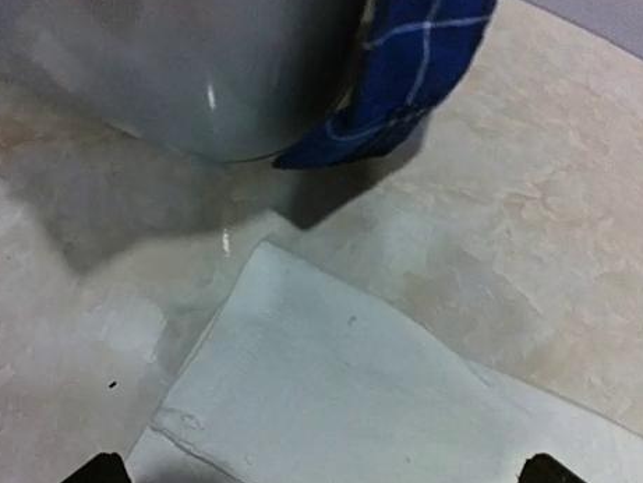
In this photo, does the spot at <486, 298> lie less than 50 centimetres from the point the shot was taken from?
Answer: yes
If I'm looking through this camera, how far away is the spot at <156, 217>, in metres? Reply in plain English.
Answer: From the viewpoint of this photo, the spot at <156, 217> is 0.226 metres away.
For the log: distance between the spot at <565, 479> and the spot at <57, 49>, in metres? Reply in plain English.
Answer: The distance separating the spot at <565, 479> and the spot at <57, 49> is roughly 0.233 metres.
